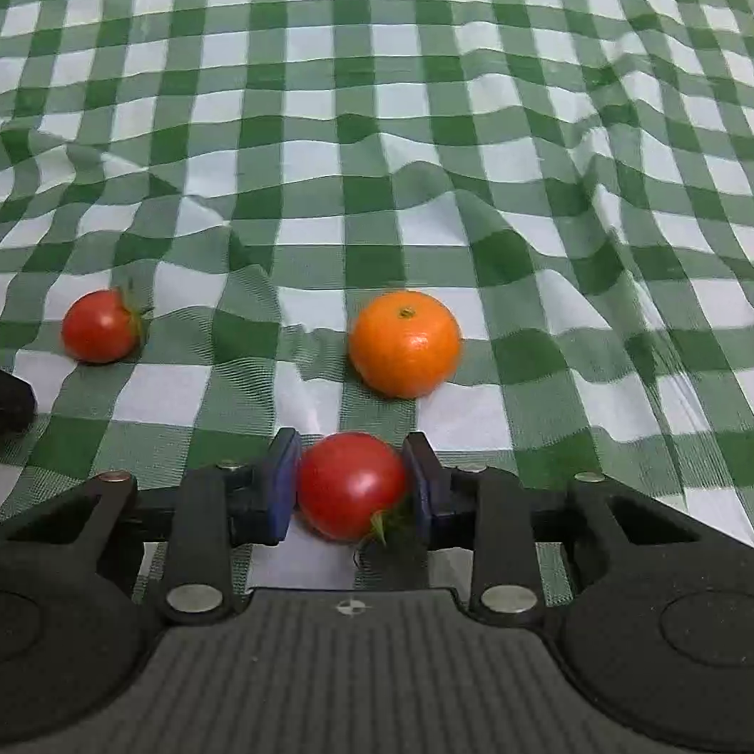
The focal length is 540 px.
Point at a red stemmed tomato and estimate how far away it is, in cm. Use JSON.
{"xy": [350, 485], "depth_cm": 12.0}
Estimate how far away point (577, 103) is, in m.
0.316
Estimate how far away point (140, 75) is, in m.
0.331
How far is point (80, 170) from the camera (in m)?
0.297
